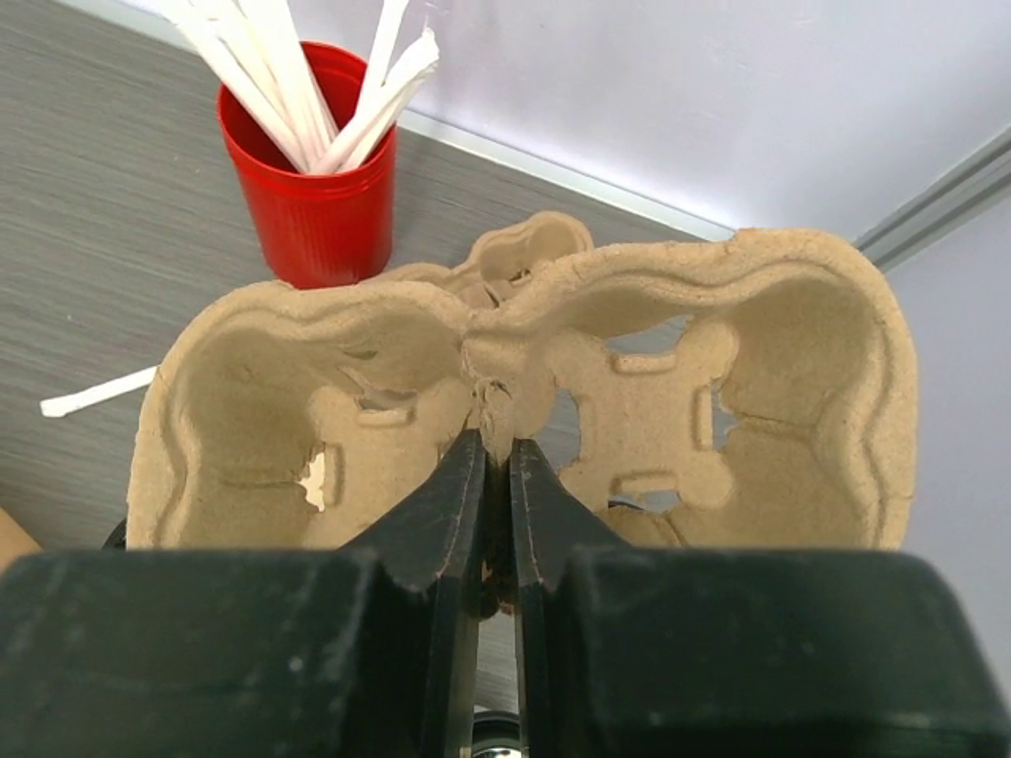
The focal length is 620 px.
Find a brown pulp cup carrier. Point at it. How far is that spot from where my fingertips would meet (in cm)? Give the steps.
Where the fingertips would meet: at (496, 453), depth ≈ 14.9 cm
Brown pulp cup carrier: at (293, 401), depth ≈ 19.3 cm
Ahead = object depth - fingertip depth = 19.3 - 14.9 = 4.4 cm
Right of the fingertips ≈ -6.4 cm
Down from the fingertips ≈ -1.1 cm
Distance = sqrt(ahead^2 + right^2 + down^2) = sqrt(4.4^2 + (-6.4)^2 + (-1.1)^2) = 7.8 cm
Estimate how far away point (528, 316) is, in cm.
13.3
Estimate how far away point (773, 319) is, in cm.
15.8
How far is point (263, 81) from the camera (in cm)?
37.3
